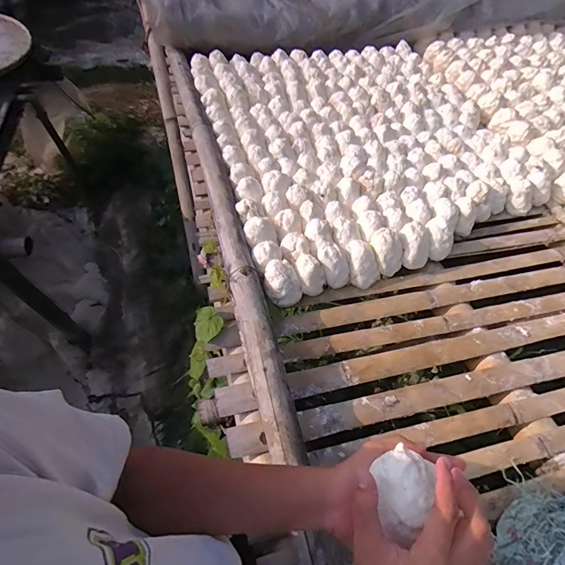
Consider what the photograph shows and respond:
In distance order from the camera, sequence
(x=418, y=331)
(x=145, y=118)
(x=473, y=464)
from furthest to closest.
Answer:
(x=145, y=118), (x=418, y=331), (x=473, y=464)

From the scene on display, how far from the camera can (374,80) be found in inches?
47.55

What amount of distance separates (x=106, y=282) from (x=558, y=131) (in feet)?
5.641

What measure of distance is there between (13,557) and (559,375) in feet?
2.953

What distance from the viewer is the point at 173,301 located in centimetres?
155.0

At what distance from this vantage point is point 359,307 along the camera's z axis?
80.7cm

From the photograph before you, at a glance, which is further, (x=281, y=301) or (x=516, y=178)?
(x=516, y=178)

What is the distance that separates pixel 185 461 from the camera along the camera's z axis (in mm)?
388

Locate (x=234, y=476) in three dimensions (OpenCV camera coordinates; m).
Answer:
(-0.051, 0.206, 0.387)

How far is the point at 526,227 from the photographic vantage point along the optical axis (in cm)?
99.8

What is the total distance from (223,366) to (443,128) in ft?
3.161

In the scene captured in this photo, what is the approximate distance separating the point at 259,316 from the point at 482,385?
18.32 inches

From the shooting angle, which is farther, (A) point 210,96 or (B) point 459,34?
(B) point 459,34

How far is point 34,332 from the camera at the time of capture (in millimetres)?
1284

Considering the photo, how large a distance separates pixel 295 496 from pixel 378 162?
0.861m

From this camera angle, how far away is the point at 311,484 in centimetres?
39.0

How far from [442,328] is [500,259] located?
28.8 cm

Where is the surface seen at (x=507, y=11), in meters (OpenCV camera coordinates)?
(0.871, -1.050, 1.412)

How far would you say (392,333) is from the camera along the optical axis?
780 millimetres

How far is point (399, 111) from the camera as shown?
113.0 centimetres

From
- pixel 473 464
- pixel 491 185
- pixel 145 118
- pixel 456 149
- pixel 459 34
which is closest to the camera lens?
pixel 473 464

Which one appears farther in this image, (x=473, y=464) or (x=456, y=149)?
(x=456, y=149)

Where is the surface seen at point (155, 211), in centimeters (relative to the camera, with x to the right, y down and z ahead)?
(-59.7, -33.5, 171.7)
